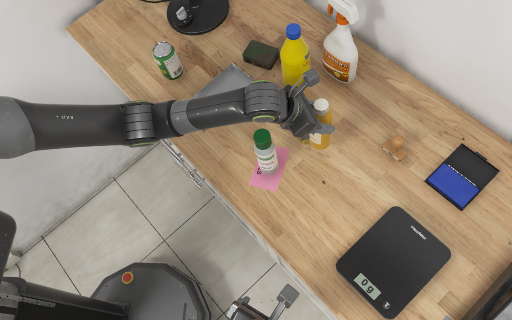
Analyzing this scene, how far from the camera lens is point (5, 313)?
100.4cm

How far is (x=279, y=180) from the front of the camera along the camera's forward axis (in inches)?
43.27

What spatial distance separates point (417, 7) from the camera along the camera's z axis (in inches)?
39.35

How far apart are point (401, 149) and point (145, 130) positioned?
0.64m

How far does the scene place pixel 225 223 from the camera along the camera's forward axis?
6.640 feet

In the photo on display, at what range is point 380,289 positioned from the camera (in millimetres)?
940

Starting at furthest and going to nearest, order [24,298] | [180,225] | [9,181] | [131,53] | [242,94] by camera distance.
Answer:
1. [180,225]
2. [9,181]
3. [131,53]
4. [24,298]
5. [242,94]

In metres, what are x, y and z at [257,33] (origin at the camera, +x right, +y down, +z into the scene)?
(0.005, -0.396, 1.317)

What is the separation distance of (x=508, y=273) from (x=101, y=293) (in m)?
1.44

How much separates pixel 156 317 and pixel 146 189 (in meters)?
0.72

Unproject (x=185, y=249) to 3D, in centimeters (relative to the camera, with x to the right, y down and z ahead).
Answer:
(-33.5, 42.5, 199.5)

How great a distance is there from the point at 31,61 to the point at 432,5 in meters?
1.28

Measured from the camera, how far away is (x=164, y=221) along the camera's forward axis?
6.786ft

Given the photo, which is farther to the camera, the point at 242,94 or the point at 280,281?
the point at 280,281

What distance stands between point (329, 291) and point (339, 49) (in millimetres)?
605

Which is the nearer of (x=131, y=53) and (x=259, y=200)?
(x=259, y=200)

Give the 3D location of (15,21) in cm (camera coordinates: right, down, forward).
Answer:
(-76.2, -43.9, 133.2)

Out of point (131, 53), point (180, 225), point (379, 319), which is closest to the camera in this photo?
point (379, 319)

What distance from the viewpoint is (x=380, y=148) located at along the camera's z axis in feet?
3.61

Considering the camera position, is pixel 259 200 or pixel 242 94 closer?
pixel 242 94

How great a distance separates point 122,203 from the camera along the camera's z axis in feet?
7.02

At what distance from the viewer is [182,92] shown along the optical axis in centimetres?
125.8

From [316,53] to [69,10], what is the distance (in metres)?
0.86
